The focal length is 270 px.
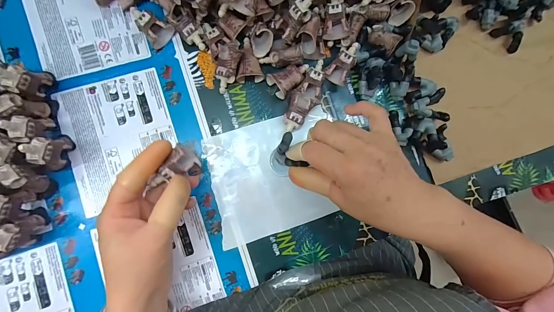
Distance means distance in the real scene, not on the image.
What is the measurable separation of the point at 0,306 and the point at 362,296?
0.35 meters

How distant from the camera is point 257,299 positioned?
0.32 metres

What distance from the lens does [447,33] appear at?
0.32 meters

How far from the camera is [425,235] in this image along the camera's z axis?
21.9cm

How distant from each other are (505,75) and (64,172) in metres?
0.52

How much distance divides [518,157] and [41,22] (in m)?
0.57

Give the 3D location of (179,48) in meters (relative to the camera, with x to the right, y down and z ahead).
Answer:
(-0.109, -0.120, 0.296)

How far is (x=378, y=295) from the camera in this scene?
0.23 m

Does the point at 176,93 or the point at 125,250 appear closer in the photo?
the point at 125,250

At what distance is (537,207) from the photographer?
44.74 inches

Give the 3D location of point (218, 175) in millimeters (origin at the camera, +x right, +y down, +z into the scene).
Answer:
(-65, 22, 292)

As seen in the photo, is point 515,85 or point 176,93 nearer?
point 176,93

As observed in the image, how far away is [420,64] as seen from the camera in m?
0.34

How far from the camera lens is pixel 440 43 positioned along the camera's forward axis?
31.9 cm

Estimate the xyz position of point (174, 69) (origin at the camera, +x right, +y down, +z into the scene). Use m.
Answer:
(-0.114, -0.095, 0.294)

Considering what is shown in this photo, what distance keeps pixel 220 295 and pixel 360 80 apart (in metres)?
0.28

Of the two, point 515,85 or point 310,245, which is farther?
point 515,85

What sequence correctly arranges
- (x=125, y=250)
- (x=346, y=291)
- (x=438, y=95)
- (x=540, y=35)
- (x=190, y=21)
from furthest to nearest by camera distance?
(x=540, y=35)
(x=438, y=95)
(x=190, y=21)
(x=346, y=291)
(x=125, y=250)

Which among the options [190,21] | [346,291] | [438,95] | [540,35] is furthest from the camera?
[540,35]

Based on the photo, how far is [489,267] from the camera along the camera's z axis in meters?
0.24

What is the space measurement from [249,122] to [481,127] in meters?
0.28

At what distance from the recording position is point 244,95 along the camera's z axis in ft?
0.99
